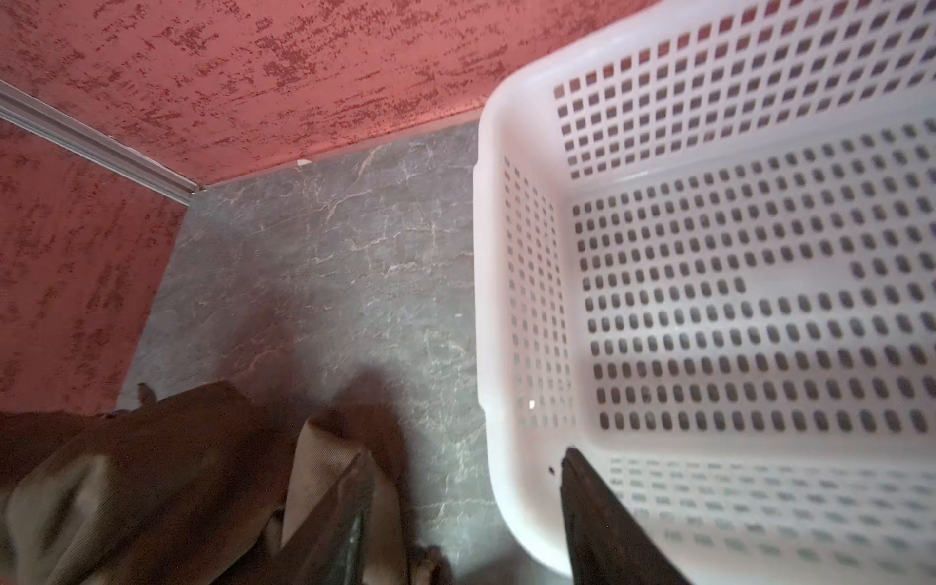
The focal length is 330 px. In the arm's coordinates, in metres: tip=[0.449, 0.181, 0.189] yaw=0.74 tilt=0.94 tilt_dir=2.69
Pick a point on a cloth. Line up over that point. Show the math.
Cloth: at (170, 492)
Where the gripper would land: (541, 451)
Error right in the picture ~ -0.240 m
Error up in the picture ~ -0.026 m
Picture right, in the arm's axes = (cos(yaw), sin(yaw)) = (cos(0.74), sin(0.74)) = (0.738, 0.674)
Picture up, in the arm's axes = (-sin(yaw), cos(yaw)) = (-0.674, 0.738)
Move = error right * picture right + error up * picture up = -0.240 * (0.738, 0.674) + (-0.026) * (-0.674, 0.738) = (-0.160, -0.181) m
New position = tip + move = (0.449, 0.181) + (-0.160, -0.181) = (0.289, 0.000) m
Length of the move = sqrt((-0.160)**2 + (-0.181)**2) = 0.242 m
Lined up before moving (within 0.02 m)? 0.242 >= 0.02, so no
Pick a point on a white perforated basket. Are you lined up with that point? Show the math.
White perforated basket: at (707, 167)
Where the gripper would land: (541, 451)
Error right in the picture ~ 0.125 m
Error up in the picture ~ 0.183 m
Picture right, in the arm's axes = (cos(yaw), sin(yaw)) = (cos(0.74), sin(0.74)) = (0.738, 0.674)
Picture up, in the arm's axes = (-sin(yaw), cos(yaw)) = (-0.674, 0.738)
Move = error right * picture right + error up * picture up = 0.125 * (0.738, 0.674) + 0.183 * (-0.674, 0.738) = (-0.031, 0.219) m
New position = tip + move = (0.449, 0.181) + (-0.031, 0.219) = (0.418, 0.400) m
Length of the move = sqrt((-0.031)**2 + 0.219**2) = 0.221 m
Lined up (within 0.02 m)? 0.221 >= 0.02, so no
